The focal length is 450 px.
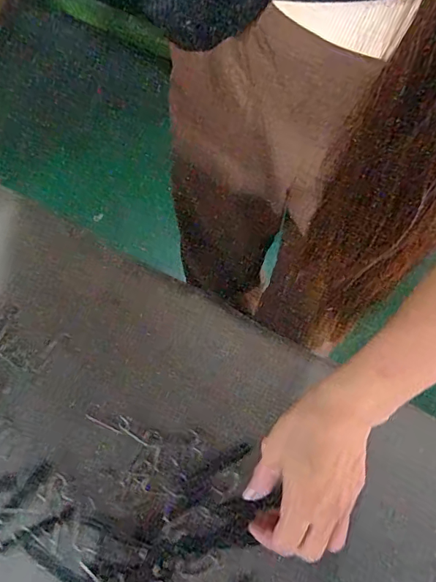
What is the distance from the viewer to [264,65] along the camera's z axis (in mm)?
377

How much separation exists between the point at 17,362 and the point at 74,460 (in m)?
0.107

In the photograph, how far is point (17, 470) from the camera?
15.03 inches

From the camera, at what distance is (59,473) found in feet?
1.259

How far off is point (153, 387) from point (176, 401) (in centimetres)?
2.5

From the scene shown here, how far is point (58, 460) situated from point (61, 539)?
62 millimetres

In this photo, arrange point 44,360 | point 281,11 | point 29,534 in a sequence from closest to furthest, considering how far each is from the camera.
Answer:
point 281,11 < point 29,534 < point 44,360

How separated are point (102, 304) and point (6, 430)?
5.64 inches

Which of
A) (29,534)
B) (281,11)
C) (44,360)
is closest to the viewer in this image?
(281,11)

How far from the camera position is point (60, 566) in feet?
1.168

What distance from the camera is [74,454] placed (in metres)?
0.392

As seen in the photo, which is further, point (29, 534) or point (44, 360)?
point (44, 360)

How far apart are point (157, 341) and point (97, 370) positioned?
0.063 metres

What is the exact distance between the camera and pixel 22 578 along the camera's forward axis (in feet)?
1.148

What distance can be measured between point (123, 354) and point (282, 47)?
11.66 inches

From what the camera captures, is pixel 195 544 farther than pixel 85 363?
No

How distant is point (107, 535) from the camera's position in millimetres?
368

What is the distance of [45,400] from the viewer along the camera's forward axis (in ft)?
1.338

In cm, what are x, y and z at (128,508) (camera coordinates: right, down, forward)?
(-7.6, 18.4, 37.8)

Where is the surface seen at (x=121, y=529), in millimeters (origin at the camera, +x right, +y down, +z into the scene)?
(-80, 199, 370)

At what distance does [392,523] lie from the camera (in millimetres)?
398

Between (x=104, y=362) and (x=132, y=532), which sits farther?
(x=104, y=362)

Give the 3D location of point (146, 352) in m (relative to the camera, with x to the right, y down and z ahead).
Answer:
(-0.070, 0.060, 0.434)
